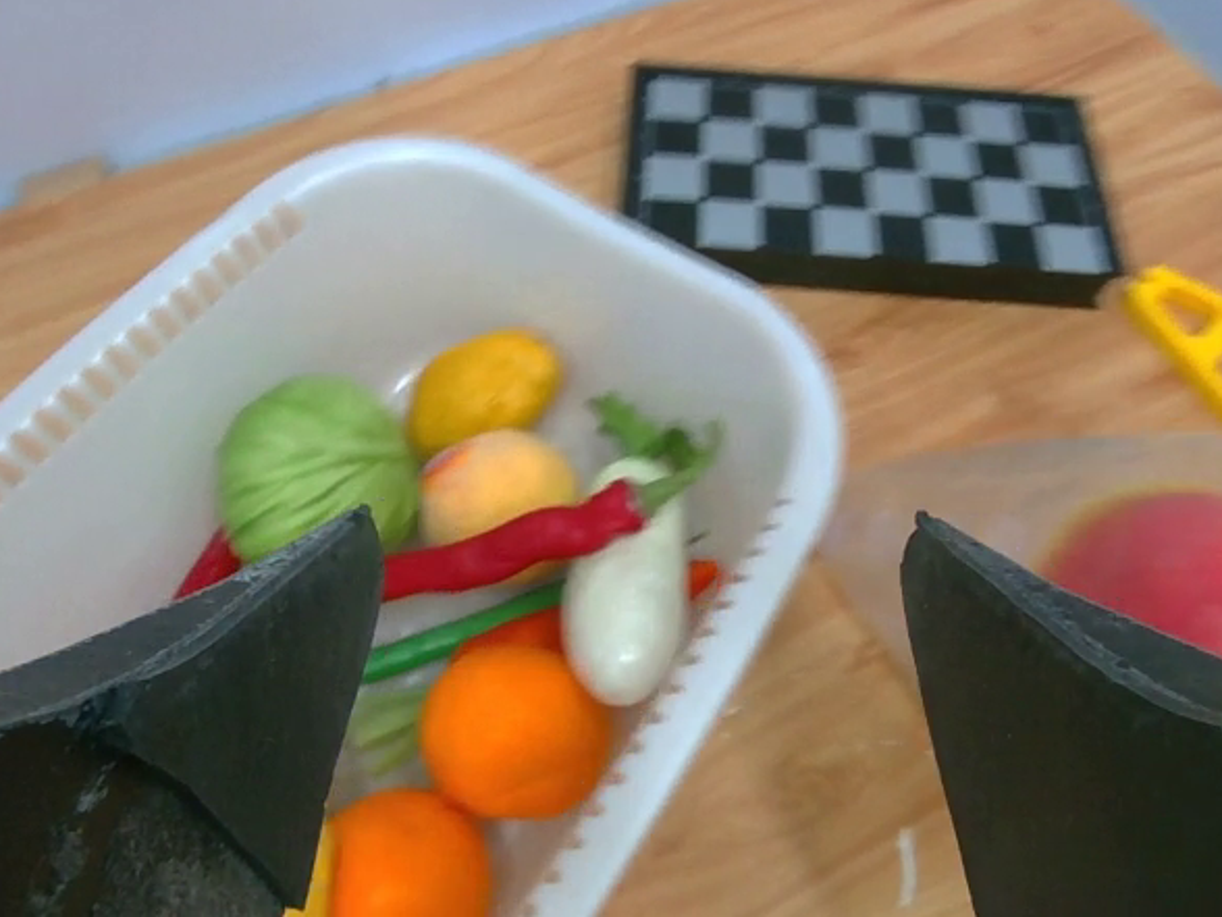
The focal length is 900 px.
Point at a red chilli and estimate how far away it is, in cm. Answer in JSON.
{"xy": [512, 541], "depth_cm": 39.5}
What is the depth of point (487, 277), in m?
0.471
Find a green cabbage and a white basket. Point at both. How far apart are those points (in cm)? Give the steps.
Green cabbage: at (304, 460), depth ≈ 39.8 cm
White basket: at (439, 179), depth ≈ 42.7 cm
Gap in the image plane ≈ 14.3 cm
Depth gap = 42.7 − 39.8 = 2.9 cm
Total distance = √(gap in the image plane² + depth gap²) = √(14.3² + 2.9²) = 14.6 cm
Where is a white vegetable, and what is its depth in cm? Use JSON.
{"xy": [626, 595], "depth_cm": 38.0}
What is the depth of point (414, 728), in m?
0.407
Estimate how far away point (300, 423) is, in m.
0.403
